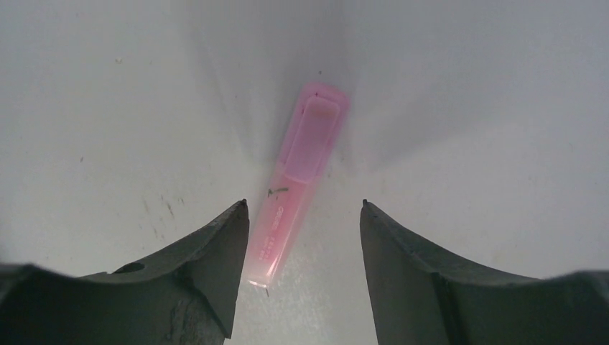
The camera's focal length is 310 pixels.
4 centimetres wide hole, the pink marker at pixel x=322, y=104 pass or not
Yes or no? Yes
